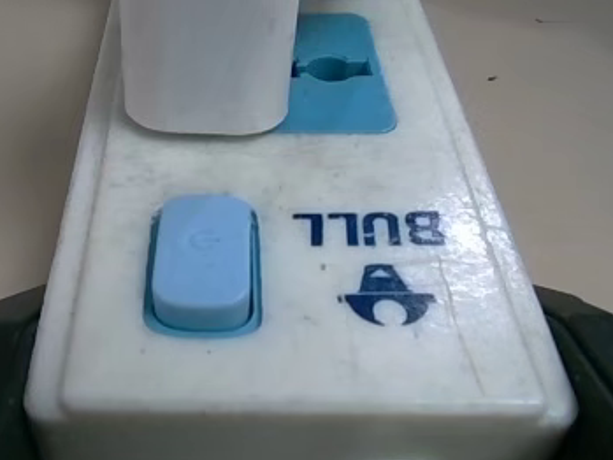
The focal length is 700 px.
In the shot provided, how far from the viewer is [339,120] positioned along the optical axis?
99mm

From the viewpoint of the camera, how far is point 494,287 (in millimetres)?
82

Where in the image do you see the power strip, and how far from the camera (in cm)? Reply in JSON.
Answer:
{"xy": [417, 330], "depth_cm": 7.6}

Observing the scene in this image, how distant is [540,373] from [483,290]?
0.44 inches

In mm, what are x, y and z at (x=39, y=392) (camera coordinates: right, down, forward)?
(-27, 16, 66)

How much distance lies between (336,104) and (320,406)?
0.048 metres

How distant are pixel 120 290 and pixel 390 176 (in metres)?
0.038

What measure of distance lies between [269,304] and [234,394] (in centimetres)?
1.2

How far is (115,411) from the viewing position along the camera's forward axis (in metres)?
0.066

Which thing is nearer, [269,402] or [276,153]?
[269,402]

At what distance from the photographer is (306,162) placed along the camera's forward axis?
0.093m

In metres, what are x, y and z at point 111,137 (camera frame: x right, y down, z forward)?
(-0.027, -0.013, 0.095)

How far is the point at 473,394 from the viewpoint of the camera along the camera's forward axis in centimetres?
7.1

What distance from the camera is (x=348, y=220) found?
0.086 metres

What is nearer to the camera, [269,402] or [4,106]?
[269,402]

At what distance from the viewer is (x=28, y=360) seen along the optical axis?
73mm

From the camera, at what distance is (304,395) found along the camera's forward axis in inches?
2.75

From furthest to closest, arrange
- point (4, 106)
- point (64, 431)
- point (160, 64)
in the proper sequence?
point (4, 106) > point (160, 64) > point (64, 431)
